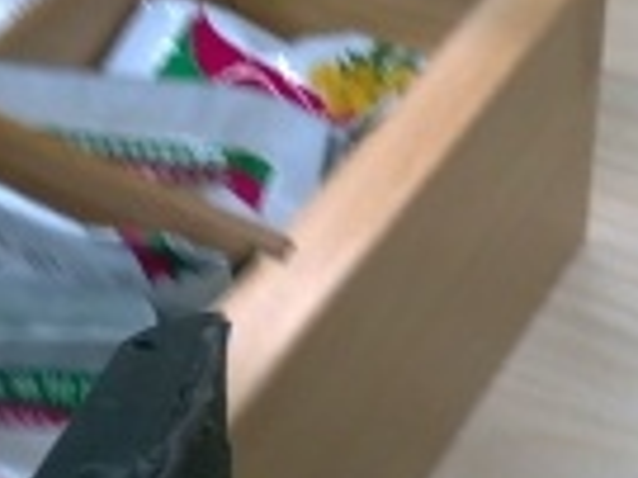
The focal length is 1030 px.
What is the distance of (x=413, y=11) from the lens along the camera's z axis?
18.8cm

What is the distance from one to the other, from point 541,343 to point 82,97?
0.105 metres

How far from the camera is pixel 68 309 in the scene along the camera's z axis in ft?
0.431

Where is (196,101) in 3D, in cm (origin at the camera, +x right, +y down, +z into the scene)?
(-1.8, -2.1, 16.0)

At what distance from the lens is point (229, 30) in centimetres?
19.0

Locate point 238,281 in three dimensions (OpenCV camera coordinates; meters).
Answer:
(-0.010, 0.006, 0.135)

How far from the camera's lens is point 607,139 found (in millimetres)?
247

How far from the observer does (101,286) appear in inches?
5.53

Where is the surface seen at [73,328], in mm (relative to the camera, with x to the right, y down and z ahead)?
(-30, 11, 129)

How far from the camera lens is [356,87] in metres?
0.180

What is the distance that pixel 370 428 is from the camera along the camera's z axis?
0.160 metres

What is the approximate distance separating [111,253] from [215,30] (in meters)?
0.064

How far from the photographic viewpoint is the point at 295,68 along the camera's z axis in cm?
18.5

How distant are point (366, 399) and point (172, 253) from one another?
3.8 centimetres

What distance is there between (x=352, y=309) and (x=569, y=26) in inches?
2.56

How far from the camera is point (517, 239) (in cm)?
18.6
